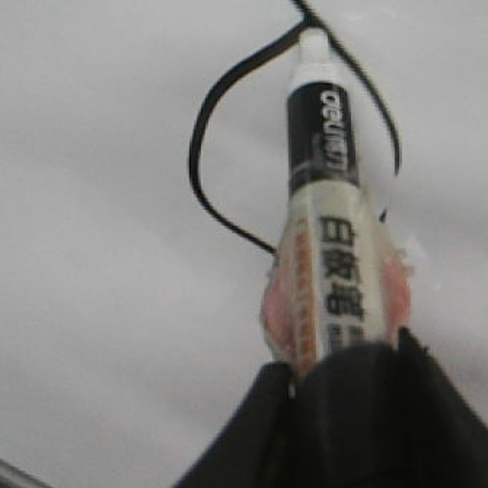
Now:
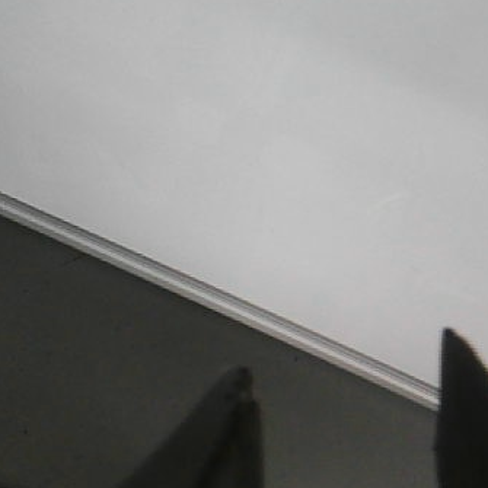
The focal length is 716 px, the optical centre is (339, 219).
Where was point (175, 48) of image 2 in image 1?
[187, 349]
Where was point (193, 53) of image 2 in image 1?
[212, 359]
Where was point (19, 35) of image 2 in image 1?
out of view
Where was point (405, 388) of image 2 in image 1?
out of view
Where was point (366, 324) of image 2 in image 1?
out of view
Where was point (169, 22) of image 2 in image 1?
[177, 319]
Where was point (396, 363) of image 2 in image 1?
out of view
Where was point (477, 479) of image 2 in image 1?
on the gripper
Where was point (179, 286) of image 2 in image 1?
out of view
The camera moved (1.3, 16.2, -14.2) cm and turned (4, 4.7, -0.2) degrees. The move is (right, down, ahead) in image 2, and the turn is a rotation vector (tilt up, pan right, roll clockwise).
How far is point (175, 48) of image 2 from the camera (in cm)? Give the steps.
Same point in image 1: (187, 349)
Lens distortion: small
With the camera's turn undone = (187, 349) rotated by (-4, -4.7, 0.2) degrees = (121, 404)
Disparity in y = 404 − 48 = 356 px
Pixels from centre = 404 − 219 = 185 px
Depth = (focal length × move down − pixels from centre × move ahead) / disparity = (716 × 16.2 − 185 × (-14.2)) / 356 = (11599.2 − (-2627)) / 356 = 14226.2 / 356 = 40.0 cm
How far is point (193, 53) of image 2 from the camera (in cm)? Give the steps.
Same point in image 1: (212, 359)
Lens distortion: small
With the camera's turn undone = (212, 359) rotated by (-4, -4.7, 0.2) degrees = (147, 414)
Disparity in y = 414 − 53 = 361 px
Pixels from centre = 414 − 219 = 195 px
Depth = (focal length × move down − pixels from centre × move ahead) / disparity = (716 × 16.2 − 195 × (-14.2)) / 361 = (11599.2 − (-2769)) / 361 = 14368.2 / 361 = 39.8 cm
